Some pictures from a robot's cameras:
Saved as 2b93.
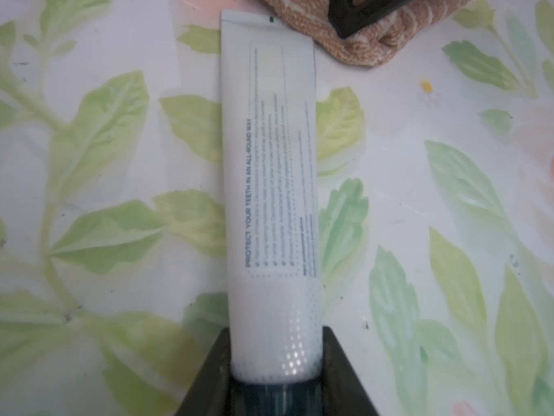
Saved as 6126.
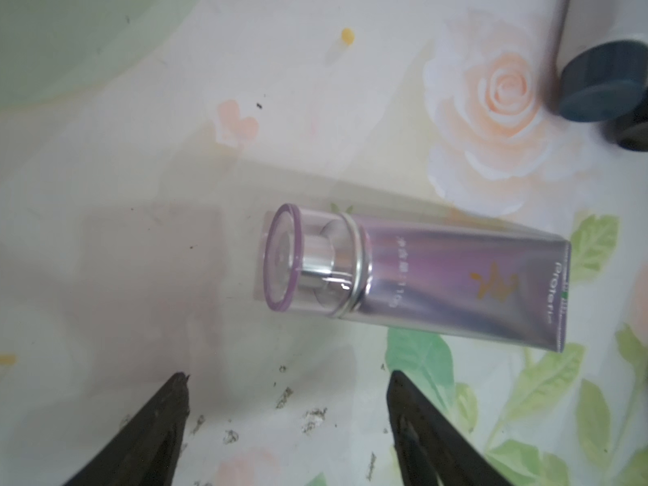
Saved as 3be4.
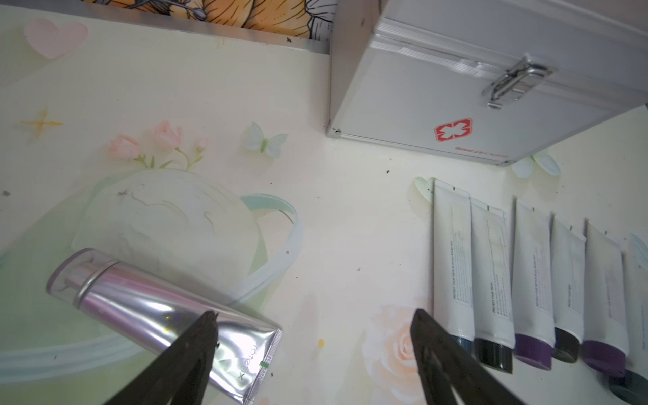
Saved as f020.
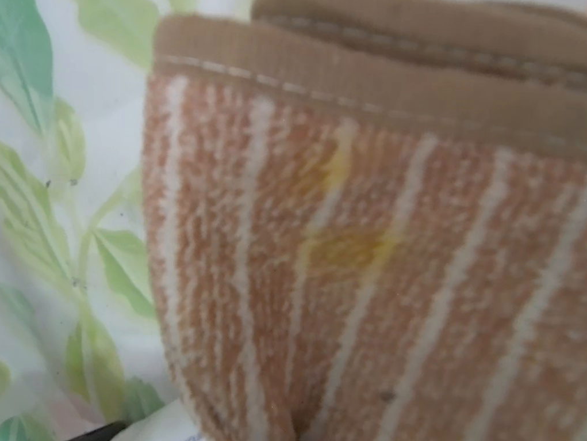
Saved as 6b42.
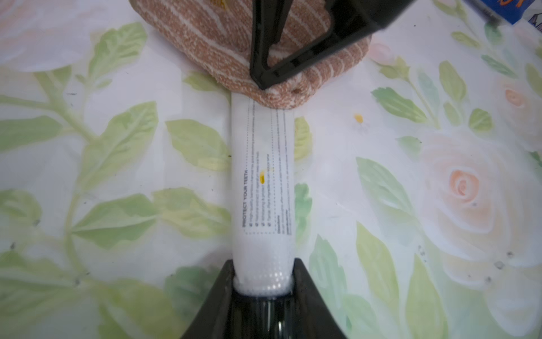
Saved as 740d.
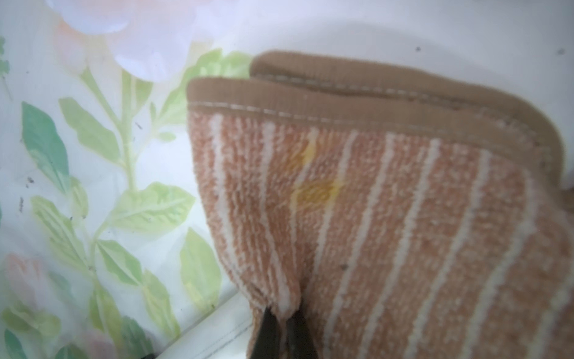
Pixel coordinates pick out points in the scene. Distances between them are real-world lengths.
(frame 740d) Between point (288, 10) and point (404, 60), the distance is 5 cm.
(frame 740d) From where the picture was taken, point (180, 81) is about 10 cm away.
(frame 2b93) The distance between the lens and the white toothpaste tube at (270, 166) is 11 cm.
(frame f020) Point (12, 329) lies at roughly 15 cm from the camera.
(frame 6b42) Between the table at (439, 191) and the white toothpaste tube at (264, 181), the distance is 13 cm.
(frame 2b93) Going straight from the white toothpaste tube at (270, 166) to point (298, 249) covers 3 cm.
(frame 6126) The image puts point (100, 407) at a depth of 9 cm.
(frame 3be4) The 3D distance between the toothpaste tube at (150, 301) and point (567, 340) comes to 37 cm.
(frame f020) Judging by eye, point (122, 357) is 14 cm from the camera.
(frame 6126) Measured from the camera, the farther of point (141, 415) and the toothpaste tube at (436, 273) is the toothpaste tube at (436, 273).
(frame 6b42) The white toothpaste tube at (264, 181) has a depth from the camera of 11 cm.
